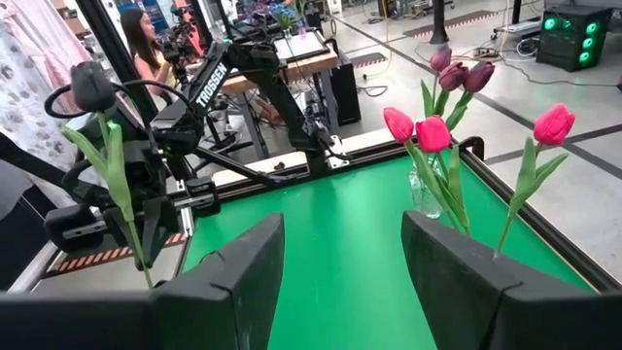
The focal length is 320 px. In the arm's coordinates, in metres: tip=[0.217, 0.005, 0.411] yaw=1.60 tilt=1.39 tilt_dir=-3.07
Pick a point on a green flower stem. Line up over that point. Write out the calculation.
Green flower stem: at (130, 223)
Where the gripper would land: below the image
Error right in the image ≈ -0.239 m
Error up in the image ≈ 0.184 m
Image right, in the arm's axes = (cos(yaw), sin(yaw)) = (cos(1.60), sin(1.60)) = (-0.029, 1.000)
Image up, in the arm's axes = (-sin(yaw), cos(yaw)) = (-1.000, -0.029)
Move = error right * image right + error up * image up = -0.239 * (-0.029, 1.000) + 0.184 * (-1.000, -0.029) = (-0.177, -0.244) m
Goal = tip + move = (0.217, 0.005) + (-0.177, -0.244) = (0.040, -0.239) m
Distance to move = sqrt((-0.177)^2 + (-0.244)^2) = 0.301 m
Lined up before moving (within 0.02 m)? 0.301 >= 0.02, so no
